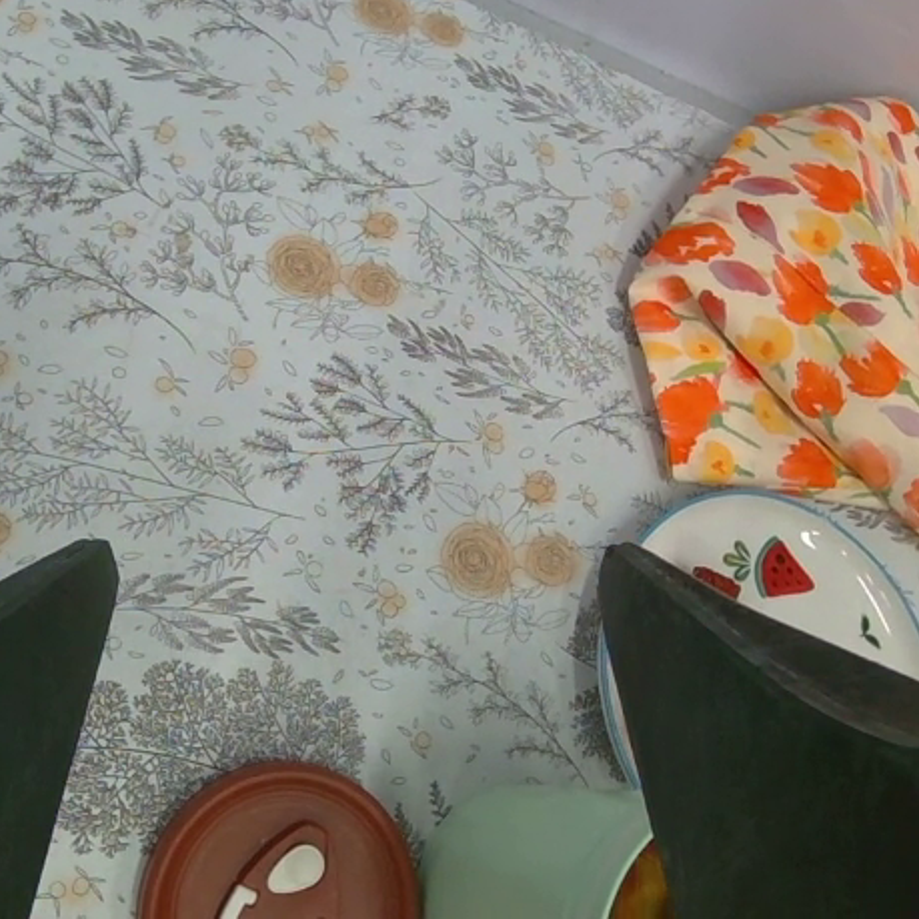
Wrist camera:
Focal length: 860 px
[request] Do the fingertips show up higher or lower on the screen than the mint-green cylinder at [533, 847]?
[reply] Higher.
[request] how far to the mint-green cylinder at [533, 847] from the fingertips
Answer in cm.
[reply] Approx. 19.7 centimeters.
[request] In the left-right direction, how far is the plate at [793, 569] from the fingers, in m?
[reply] Right by 0.238 meters.
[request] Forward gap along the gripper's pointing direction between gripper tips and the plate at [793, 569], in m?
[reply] Approx. 0.174 meters.
